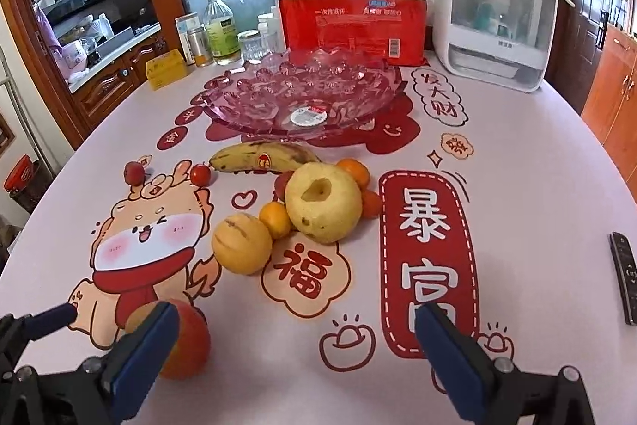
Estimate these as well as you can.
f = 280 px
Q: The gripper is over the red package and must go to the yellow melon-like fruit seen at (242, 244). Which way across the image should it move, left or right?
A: left
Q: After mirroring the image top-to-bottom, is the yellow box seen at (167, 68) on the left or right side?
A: left
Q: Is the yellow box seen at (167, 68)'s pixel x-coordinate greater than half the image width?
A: no
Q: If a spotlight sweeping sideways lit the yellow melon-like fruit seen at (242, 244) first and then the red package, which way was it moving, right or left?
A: right
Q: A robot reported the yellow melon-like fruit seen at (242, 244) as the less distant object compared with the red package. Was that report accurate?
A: yes
